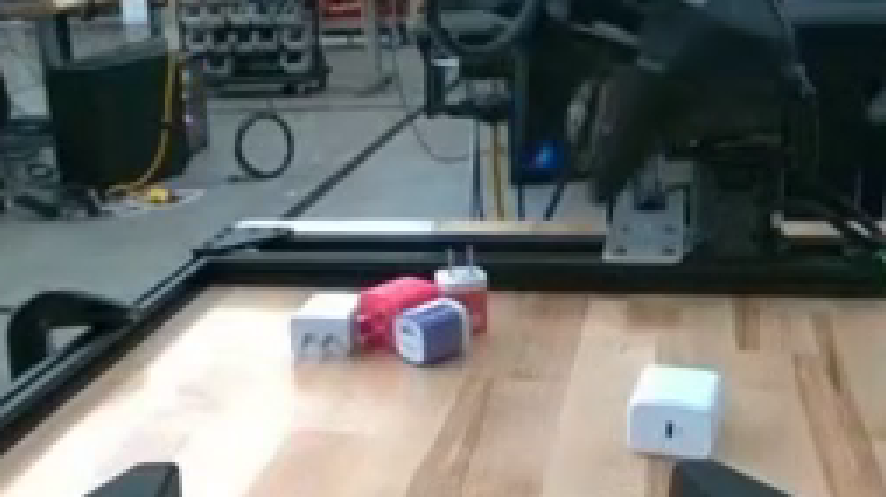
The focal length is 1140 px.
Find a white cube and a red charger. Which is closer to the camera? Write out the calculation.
White cube: pixel (681, 393), depth ≈ 52.2 cm
Red charger: pixel (407, 292), depth ≈ 68.1 cm
Depths: 52.2 < 68.1
Closer: white cube
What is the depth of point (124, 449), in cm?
57.7
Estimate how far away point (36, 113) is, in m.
4.819
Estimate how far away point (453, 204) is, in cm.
396.7
